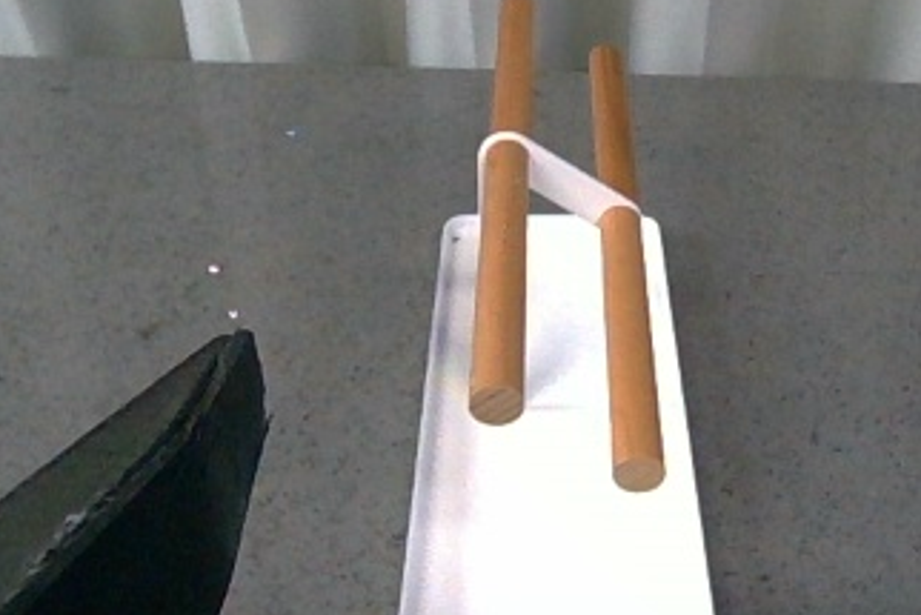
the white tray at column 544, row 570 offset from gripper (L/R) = Left: 3 centimeters
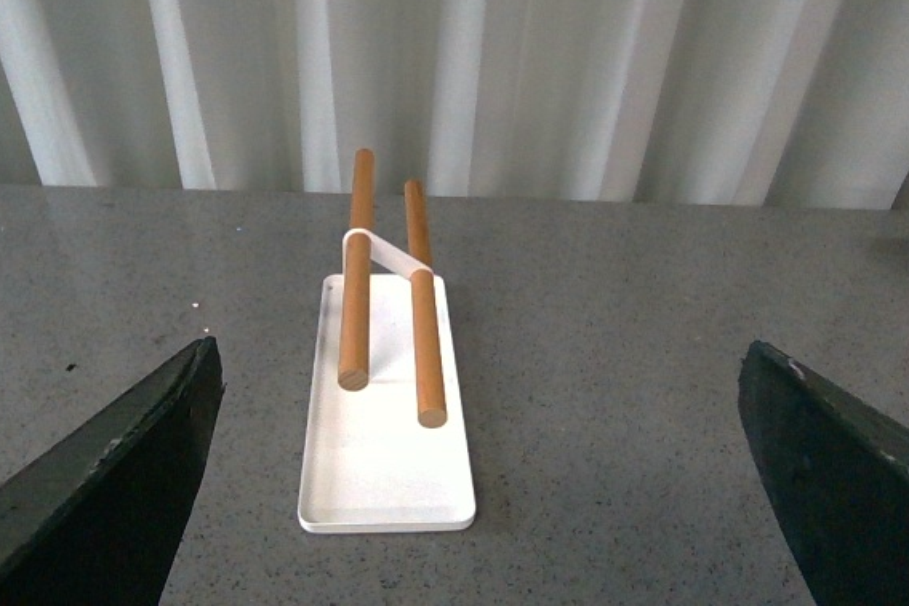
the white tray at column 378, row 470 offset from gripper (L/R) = Left: 3 centimeters
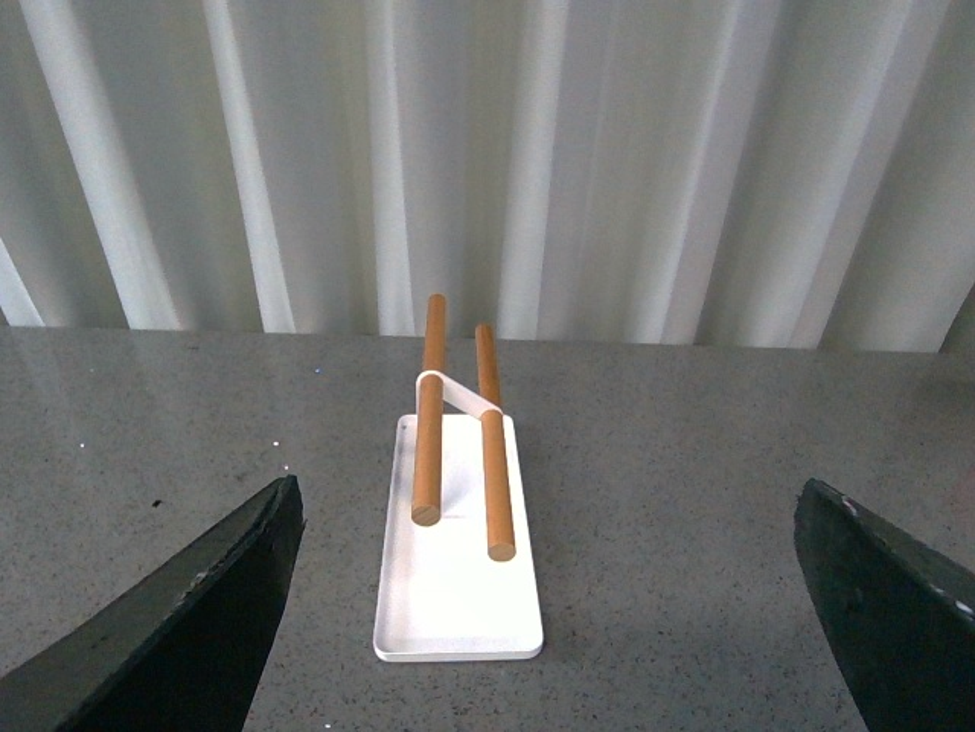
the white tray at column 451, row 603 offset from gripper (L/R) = Left: 3 centimeters
